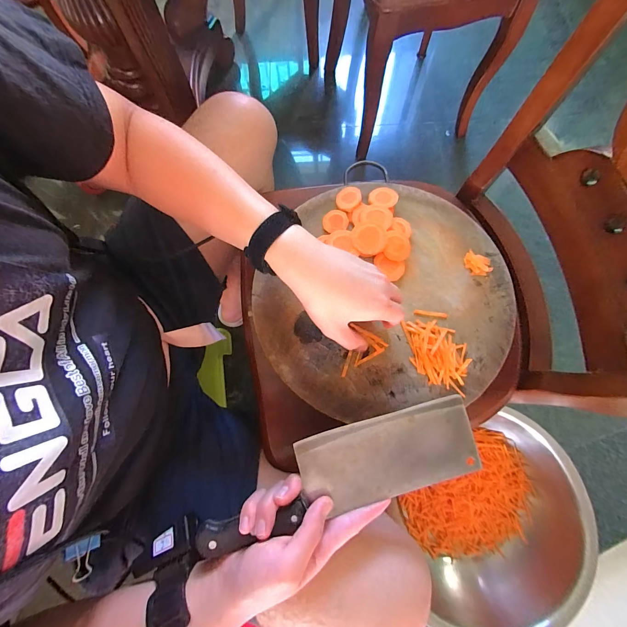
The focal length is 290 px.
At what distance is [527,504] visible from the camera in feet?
1.818

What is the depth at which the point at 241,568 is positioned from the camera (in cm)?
25.9

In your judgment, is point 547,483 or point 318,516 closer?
point 318,516

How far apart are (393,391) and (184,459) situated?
278mm

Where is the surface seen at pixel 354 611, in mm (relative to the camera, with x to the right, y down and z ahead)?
(39, 286, 282)

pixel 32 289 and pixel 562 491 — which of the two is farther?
pixel 562 491

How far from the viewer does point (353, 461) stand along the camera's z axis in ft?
0.976

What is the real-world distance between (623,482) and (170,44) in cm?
149.7

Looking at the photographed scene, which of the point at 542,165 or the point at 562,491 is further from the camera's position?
the point at 562,491

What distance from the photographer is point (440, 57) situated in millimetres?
1204

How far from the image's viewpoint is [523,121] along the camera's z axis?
0.368 m

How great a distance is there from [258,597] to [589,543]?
1.746ft

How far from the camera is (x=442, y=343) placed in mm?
363

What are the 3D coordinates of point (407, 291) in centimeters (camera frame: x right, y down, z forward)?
(12.8, -3.0, 39.7)

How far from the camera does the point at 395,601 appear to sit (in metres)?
0.287

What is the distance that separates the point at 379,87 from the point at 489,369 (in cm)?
83.3

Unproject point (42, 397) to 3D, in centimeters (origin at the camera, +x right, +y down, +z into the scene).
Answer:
(-19.0, 5.9, 20.6)

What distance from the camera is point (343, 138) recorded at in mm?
1101

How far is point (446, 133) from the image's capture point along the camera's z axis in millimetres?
1050

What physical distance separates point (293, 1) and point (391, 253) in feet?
5.095

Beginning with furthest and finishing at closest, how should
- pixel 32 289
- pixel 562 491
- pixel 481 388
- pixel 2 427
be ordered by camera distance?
pixel 562 491
pixel 481 388
pixel 32 289
pixel 2 427

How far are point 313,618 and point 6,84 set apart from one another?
49.9cm

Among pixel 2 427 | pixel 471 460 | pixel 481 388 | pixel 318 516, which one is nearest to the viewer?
pixel 2 427
